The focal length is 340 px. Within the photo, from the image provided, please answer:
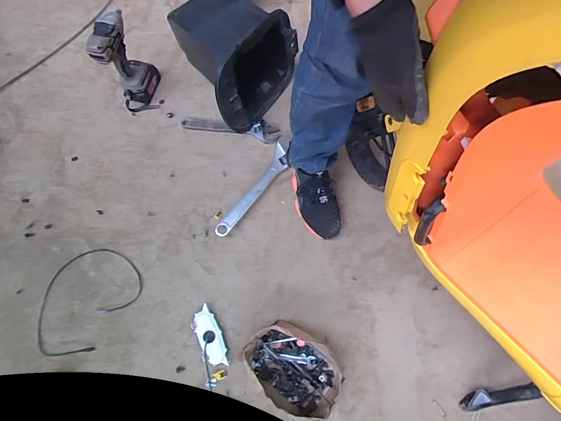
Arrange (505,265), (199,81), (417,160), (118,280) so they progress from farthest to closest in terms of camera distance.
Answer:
(199,81) > (118,280) > (505,265) > (417,160)

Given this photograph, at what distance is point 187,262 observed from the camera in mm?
857

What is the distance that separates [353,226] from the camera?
0.884 metres

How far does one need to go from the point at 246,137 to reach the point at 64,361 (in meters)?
0.703

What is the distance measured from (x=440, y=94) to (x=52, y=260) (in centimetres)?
91.3

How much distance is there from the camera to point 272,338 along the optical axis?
78.7cm

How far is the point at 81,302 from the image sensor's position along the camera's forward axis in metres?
0.828

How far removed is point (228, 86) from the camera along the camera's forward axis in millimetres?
820

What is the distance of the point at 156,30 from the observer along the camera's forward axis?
102.3 cm

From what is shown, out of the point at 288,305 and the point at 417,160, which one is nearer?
the point at 417,160

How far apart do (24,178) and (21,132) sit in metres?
0.134

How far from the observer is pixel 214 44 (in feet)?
2.677

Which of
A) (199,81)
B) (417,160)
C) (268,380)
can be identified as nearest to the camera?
(417,160)

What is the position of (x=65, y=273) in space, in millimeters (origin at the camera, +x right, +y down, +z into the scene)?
(-529, 154, 837)

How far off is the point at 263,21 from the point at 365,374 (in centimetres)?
85.1

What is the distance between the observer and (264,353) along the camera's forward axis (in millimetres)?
781

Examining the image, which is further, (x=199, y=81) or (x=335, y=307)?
(x=199, y=81)

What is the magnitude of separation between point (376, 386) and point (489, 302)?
319mm

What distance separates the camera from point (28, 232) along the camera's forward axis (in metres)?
0.871

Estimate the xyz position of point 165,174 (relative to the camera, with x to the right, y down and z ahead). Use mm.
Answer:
(-311, -98, 921)

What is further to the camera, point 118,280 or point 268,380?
point 118,280

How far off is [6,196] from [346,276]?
0.899 meters

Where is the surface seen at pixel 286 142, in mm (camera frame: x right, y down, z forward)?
(17, -185, 930)
